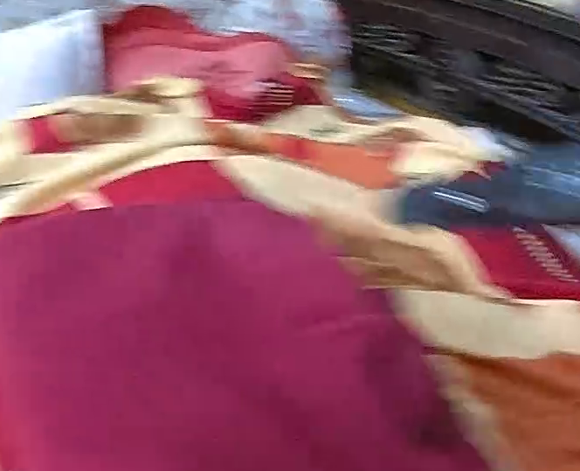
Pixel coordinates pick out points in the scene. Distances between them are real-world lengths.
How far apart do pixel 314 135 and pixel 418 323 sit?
0.530 metres

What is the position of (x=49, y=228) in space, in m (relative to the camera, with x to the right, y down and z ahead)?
(-0.130, -0.007, 0.274)

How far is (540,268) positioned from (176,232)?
462 mm

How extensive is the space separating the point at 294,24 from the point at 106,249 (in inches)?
35.81

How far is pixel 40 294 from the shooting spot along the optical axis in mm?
237

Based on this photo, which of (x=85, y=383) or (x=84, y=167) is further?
(x=84, y=167)

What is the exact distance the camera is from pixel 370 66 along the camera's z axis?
4.310ft

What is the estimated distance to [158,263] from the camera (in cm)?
25.1

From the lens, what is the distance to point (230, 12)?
0.984 meters

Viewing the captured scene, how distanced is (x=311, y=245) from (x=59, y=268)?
0.411ft

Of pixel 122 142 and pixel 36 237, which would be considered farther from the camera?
pixel 122 142

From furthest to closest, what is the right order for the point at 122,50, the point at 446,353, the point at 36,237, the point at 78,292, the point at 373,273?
the point at 122,50
the point at 373,273
the point at 446,353
the point at 36,237
the point at 78,292

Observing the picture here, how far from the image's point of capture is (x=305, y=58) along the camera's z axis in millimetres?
973

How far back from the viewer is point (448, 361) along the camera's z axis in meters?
0.322

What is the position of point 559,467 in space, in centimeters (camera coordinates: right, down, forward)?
(18.0, 12.9, 28.8)

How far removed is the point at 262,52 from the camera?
2.949 ft

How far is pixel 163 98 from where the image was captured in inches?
31.47

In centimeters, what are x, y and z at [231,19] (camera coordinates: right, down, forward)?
(-9.0, -42.1, 98.2)

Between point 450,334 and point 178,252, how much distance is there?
189mm

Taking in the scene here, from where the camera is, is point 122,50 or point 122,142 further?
point 122,50

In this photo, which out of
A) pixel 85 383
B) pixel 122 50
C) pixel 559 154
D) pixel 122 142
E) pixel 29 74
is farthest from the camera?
pixel 122 50

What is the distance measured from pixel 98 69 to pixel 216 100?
194 millimetres

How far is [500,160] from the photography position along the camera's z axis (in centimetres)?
66.0
